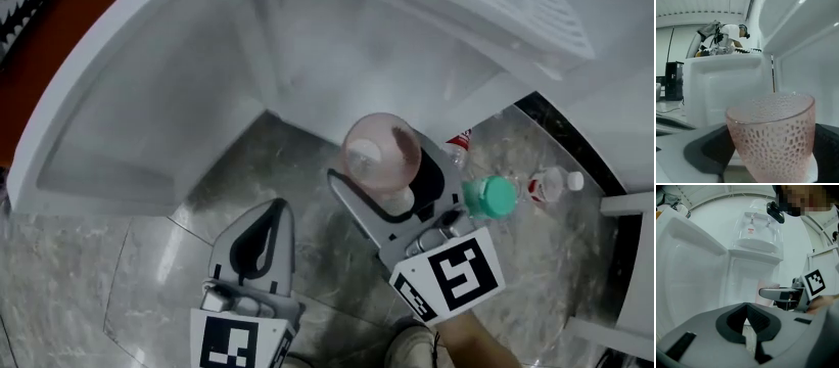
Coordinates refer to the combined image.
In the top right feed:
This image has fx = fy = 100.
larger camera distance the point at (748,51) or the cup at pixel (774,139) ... point at (748,51)
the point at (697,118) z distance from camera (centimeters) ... 34
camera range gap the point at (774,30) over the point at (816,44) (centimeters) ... 4
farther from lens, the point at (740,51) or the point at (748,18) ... point at (748,18)
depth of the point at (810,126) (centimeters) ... 6
